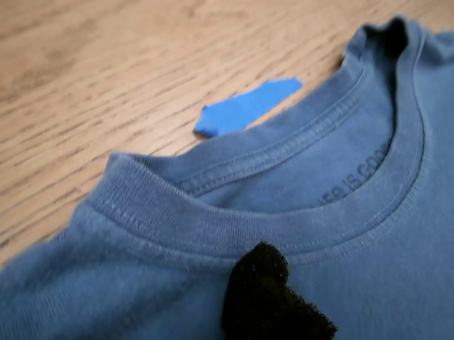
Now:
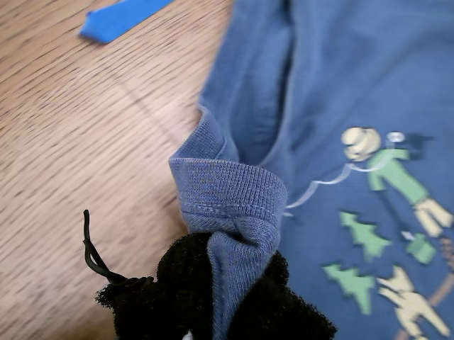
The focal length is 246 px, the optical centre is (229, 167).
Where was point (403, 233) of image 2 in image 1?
out of view
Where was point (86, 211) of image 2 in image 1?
out of view
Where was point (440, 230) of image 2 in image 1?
out of view
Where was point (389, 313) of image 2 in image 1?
out of view
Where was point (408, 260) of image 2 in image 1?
out of view
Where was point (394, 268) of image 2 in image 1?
out of view
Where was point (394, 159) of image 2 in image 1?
out of view
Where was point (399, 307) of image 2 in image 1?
out of view
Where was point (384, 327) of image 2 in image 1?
out of view
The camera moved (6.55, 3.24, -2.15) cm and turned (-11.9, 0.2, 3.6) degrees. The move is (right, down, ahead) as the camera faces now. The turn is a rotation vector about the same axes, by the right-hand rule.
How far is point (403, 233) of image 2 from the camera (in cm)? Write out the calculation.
In image 1: out of view, so can't triangulate
Depth by eye: about 13.5 cm
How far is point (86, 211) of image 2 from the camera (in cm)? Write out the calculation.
In image 1: out of view, so can't triangulate
Depth by eye: about 11.4 cm
